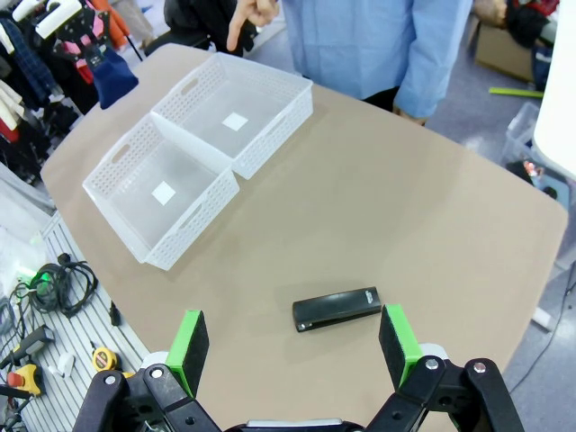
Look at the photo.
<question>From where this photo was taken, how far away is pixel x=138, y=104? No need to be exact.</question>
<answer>31in.</answer>
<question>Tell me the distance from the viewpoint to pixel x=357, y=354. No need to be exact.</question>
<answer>16in.</answer>
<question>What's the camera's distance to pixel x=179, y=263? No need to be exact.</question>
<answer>21in.</answer>
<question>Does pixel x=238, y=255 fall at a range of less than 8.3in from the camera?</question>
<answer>No.</answer>
